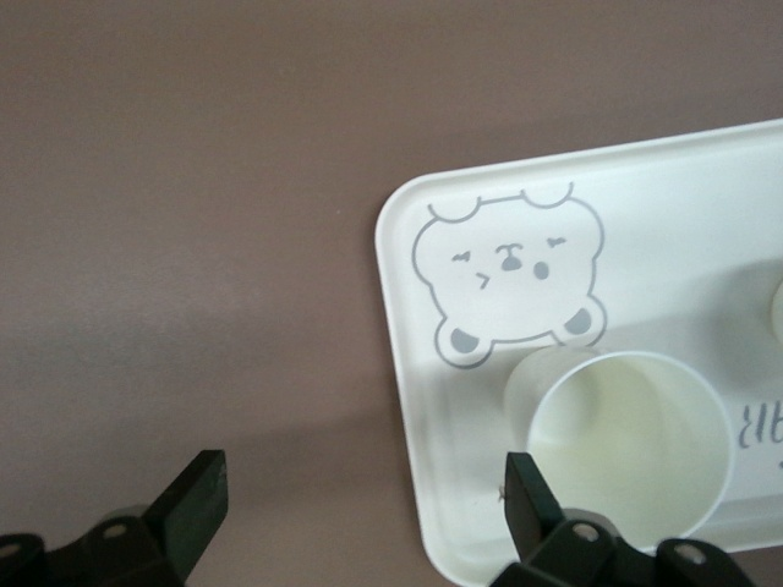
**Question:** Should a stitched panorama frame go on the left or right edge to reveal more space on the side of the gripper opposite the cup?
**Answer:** left

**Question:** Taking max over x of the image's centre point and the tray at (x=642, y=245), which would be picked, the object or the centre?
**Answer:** the object

